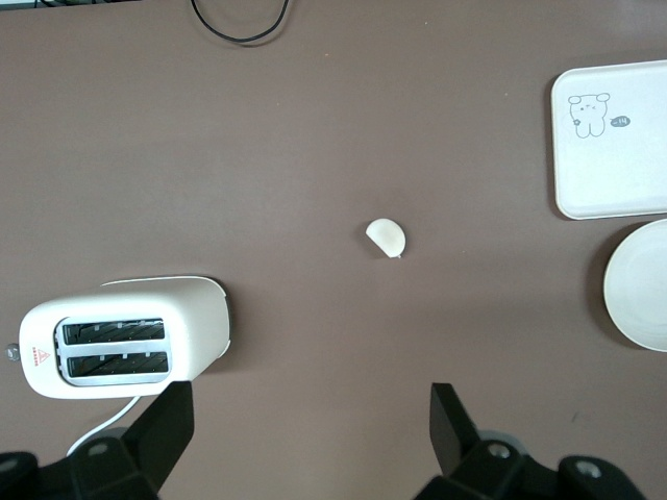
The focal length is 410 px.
**Question:** Now find how far the spot at pixel column 180, row 282 is from the spot at pixel column 429, row 327. Give it in millimetres.
**Answer:** It comes to 387 millimeters.

**Question:** Range to the spot at pixel column 101, row 315, in millimetres?
**Answer:** It's 496 millimeters away.

**Question:** What distance is the spot at pixel column 180, row 282 from the camera at, in millimetres?
**Answer:** I'd say 598 millimeters.

**Question:** What's the straight distance from the spot at pixel column 250, row 51 over to the spot at pixel column 68, row 143, in millimetres?
**Answer:** Around 326 millimeters, point to point.

**Question:** Give the 3D distance separating the spot at pixel column 487, row 376 and the spot at pixel column 230, row 450. Give it in millimetres.
**Answer:** approx 434 millimeters

**Question:** Give the depth of the spot at pixel column 250, row 51 relative to the camera. Give it in millimetres.
**Answer:** Somewhere near 619 millimeters.

